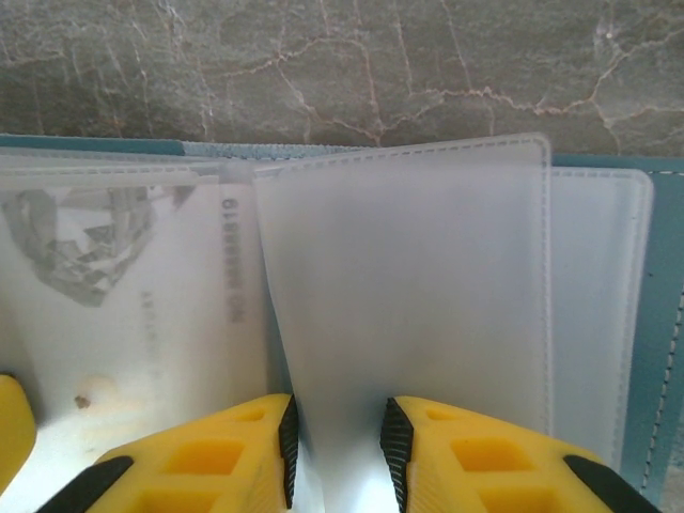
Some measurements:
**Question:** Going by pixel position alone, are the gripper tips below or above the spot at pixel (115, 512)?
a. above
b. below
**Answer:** a

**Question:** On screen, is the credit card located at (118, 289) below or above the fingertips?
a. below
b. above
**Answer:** b

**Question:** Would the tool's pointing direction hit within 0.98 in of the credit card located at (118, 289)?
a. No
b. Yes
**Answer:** a

